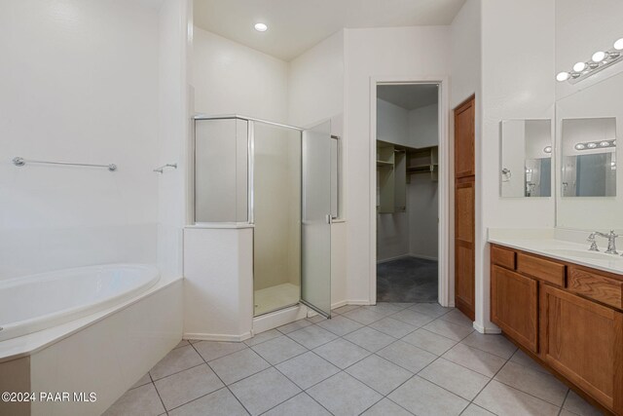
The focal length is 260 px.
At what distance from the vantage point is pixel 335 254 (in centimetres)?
281

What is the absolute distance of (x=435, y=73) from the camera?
111 inches

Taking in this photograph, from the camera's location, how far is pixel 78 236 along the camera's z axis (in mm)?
2170

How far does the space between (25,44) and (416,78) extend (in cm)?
346

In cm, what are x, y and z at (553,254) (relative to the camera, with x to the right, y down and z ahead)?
(151, 29, 160)

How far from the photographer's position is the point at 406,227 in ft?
17.8

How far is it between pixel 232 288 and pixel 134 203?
1.28 meters

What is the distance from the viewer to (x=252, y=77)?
328cm

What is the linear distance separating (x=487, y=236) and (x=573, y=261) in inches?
31.2

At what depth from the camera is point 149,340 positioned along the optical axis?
68.8 inches

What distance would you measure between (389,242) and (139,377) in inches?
174

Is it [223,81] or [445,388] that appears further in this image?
[223,81]

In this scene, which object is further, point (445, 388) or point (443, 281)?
point (443, 281)

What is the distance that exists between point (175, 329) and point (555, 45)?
3.91m

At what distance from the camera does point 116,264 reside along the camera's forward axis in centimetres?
225

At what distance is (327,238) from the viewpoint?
97.1 inches

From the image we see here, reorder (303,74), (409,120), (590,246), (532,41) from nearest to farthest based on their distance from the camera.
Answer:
(590,246), (532,41), (303,74), (409,120)

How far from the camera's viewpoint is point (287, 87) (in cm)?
360

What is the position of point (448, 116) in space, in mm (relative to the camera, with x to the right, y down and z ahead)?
(1492, -998, 2805)

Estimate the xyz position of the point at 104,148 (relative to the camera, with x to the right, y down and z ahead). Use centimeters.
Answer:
(-186, -53, 231)

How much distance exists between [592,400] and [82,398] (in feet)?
8.63

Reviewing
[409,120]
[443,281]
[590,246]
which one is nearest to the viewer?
[590,246]
